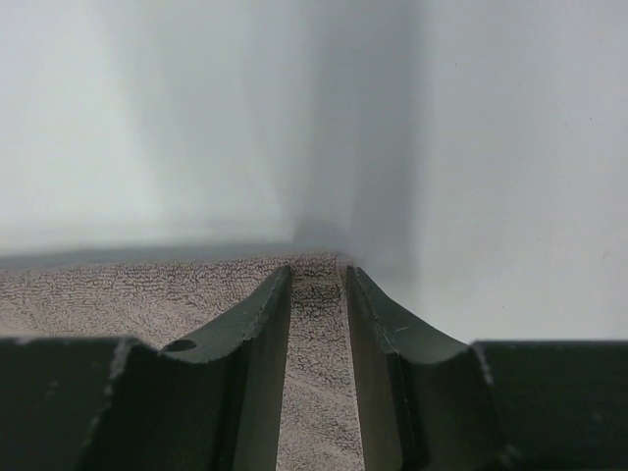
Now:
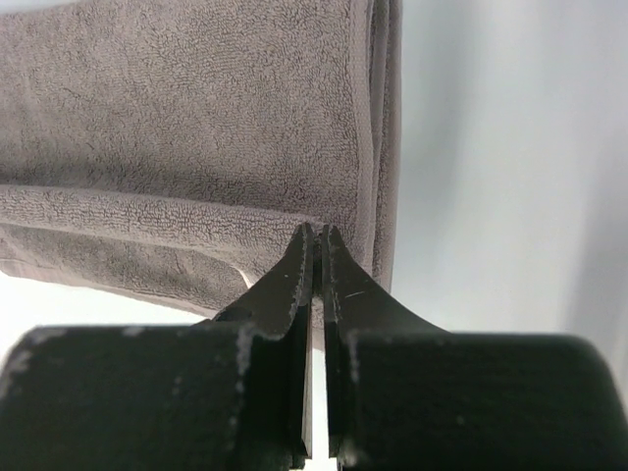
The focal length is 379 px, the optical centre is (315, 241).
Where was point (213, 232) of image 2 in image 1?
moved
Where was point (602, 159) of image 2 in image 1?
out of view
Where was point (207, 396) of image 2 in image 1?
on the gripper
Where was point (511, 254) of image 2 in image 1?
out of view
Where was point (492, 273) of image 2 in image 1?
out of view
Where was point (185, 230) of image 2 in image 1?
moved
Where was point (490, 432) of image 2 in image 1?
on the gripper
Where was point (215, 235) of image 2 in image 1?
moved
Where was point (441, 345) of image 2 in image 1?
on the gripper
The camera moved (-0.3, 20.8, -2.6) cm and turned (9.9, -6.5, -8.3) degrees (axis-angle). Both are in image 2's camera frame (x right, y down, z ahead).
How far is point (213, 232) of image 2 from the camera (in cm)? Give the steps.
In image 1: it moved, so can't triangulate
Depth ≈ 17.3 cm
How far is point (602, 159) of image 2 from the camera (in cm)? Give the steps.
In image 1: out of view, so can't triangulate
Depth ≈ 16.3 cm
